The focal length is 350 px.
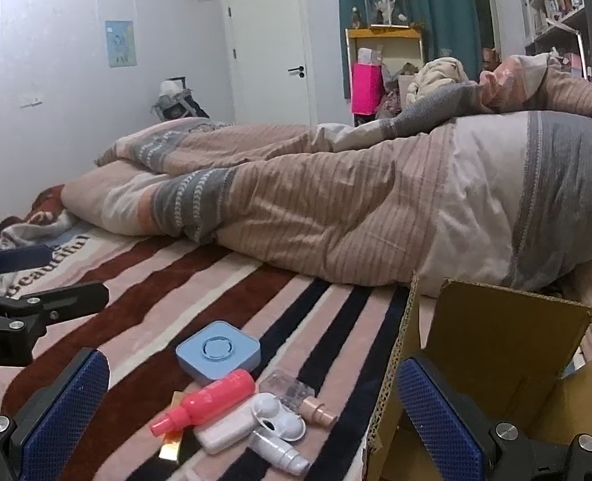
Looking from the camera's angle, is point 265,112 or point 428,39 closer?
point 428,39

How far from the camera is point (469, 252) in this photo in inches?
17.96

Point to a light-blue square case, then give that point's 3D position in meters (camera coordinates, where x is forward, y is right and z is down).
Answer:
(218, 350), at (0.383, -0.089, 0.130)

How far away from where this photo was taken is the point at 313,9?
2717 mm

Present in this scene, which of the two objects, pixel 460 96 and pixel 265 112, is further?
pixel 265 112

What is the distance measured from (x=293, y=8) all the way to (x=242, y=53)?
2.416 ft

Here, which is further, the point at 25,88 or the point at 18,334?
the point at 25,88

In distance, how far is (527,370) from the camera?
8.61 inches

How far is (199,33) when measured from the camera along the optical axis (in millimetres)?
2849

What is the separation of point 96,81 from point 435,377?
2.736 meters

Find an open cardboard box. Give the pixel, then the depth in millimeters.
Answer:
(502,377), 231 millimeters

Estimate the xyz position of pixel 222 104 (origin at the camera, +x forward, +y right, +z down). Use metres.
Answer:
(3.317, -0.724, -1.415)

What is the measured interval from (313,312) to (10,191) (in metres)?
2.160

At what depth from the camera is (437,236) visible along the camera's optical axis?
461 millimetres

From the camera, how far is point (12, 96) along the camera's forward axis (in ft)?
4.840

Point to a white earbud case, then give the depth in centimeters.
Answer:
[279, 419], 30.4 centimeters

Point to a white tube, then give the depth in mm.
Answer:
[279,452], 266 mm

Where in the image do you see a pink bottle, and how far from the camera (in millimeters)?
(206, 402), 298 millimeters

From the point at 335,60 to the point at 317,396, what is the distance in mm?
3157

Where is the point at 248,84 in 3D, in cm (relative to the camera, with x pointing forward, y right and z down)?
(332.3, -45.7, -163.7)

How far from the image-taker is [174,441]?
0.272 meters

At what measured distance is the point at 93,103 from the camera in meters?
2.054
